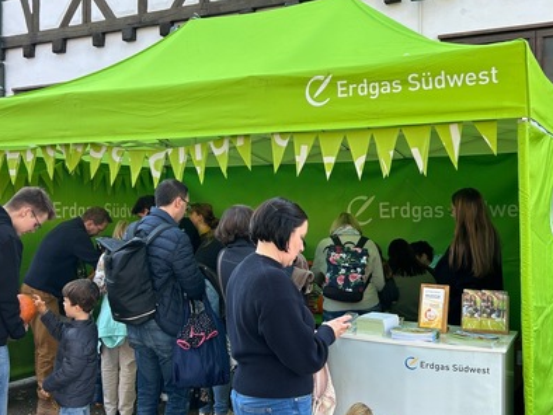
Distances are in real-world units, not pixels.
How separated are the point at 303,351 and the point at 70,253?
10.7 ft

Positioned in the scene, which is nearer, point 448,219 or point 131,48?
point 448,219

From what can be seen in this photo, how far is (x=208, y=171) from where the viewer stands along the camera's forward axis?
7.49 m

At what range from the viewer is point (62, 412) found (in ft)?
12.3

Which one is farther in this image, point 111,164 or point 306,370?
point 111,164

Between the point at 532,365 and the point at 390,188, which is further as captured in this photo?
the point at 390,188

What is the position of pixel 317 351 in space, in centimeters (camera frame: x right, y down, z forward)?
(15, 53, 258)

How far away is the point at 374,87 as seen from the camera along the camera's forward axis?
352 cm

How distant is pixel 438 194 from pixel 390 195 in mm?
458

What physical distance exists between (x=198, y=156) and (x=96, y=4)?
7.24m

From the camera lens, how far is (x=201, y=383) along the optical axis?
3.77 meters

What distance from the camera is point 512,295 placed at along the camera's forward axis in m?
5.97

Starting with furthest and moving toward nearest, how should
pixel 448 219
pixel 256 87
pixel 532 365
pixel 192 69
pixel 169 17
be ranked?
pixel 169 17
pixel 448 219
pixel 192 69
pixel 256 87
pixel 532 365

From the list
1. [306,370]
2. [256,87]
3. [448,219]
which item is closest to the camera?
[306,370]

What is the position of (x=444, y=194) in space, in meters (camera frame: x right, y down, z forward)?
(1.52, -0.12, 6.31)

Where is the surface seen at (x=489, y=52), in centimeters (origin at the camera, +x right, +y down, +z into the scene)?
(99, -72, 321)

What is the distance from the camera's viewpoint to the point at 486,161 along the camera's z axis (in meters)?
6.01

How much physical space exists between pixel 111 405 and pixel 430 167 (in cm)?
344

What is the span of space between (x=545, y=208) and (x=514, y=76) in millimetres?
754

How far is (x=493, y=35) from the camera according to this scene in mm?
8083

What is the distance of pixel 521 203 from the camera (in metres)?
3.25

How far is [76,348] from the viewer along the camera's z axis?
3759 millimetres

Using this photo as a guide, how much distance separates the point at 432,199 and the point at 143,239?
339cm
